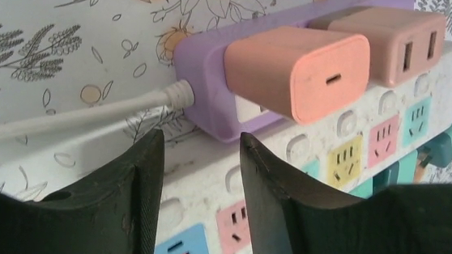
<question>If a tracker's offset is estimated x minus true x (rightward positive), and it put the estimate on the orange-pink plug at (307, 73) when the truth was the paler pink plug at (395, 44), is the offset negative or positive?
(a) negative (b) positive</question>
<answer>a</answer>
<question>In a mirror-image copy of the picture, is the purple strip at (205, 76) farther right than the paler pink plug at (395, 44)?
(a) no (b) yes</question>
<answer>b</answer>
<question>If you cropped inward from the right edge of this photo, which would be cut off first, the purple strip at (205, 76) or the orange-pink plug at (307, 73)?
(a) the purple strip (b) the orange-pink plug</question>
<answer>b</answer>
